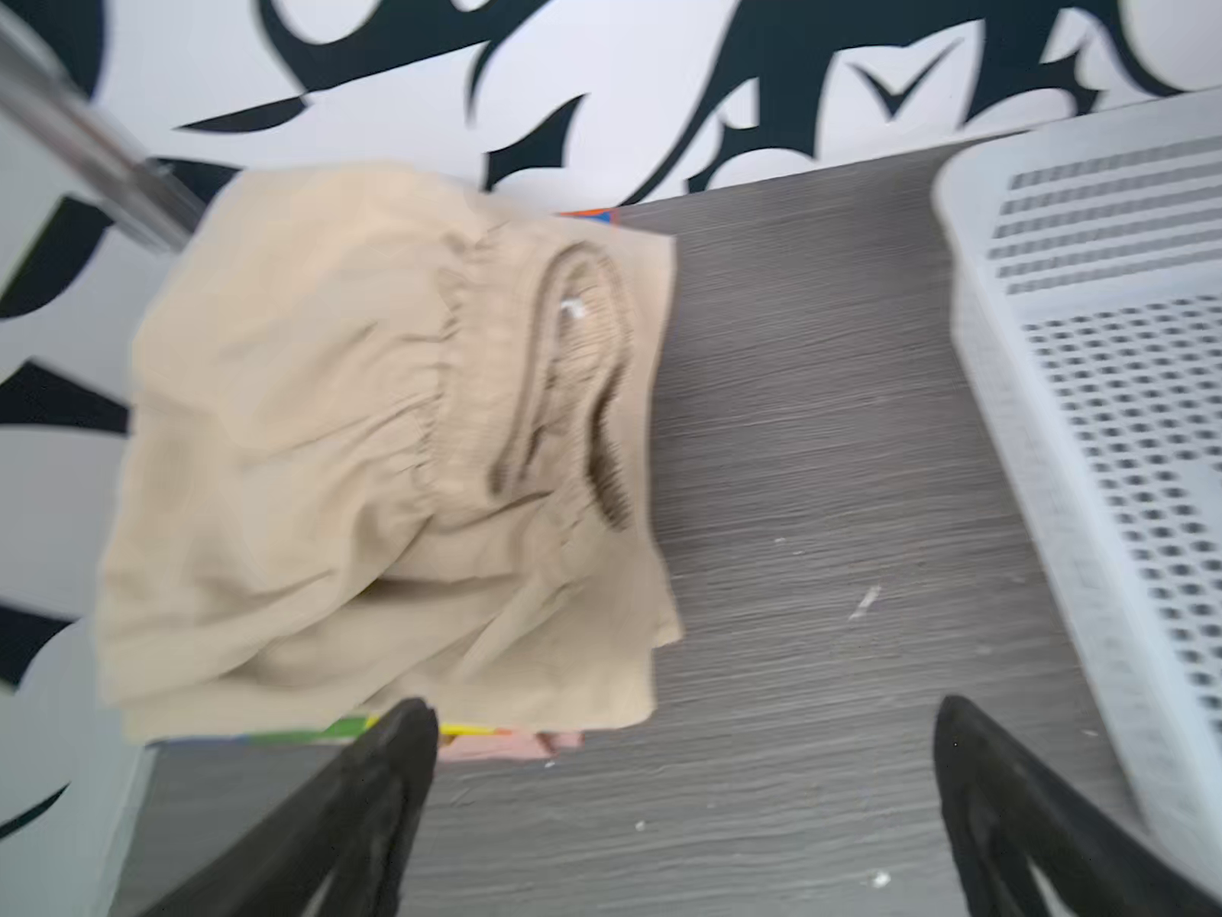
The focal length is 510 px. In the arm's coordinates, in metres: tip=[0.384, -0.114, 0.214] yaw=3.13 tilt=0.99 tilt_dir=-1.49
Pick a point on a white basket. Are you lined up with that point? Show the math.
White basket: pixel (1170, 237)
Where the gripper would land if lowered straight down: (725, 748)
Gap right in the picture: about 0.303 m
Gap up in the picture: about 0.266 m
Picture right, in the arm's axes = (cos(yaw), sin(yaw)) = (cos(3.13), sin(3.13)) = (-1.000, 0.012)
Picture up, in the arm's axes = (-sin(yaw), cos(yaw)) = (-0.012, -1.000)
Move = gap right * picture right + gap up * picture up = 0.303 * (-1.000, 0.012) + 0.266 * (-0.012, -1.000) = (-0.306, -0.262) m
Target = tip + move = (0.384, -0.114) + (-0.306, -0.262) = (0.078, -0.376) m
Length of the move = sqrt((-0.306)^2 + (-0.262)^2) = 0.403 m
Lined up (within 0.02 m)? 0.403 >= 0.02, so no
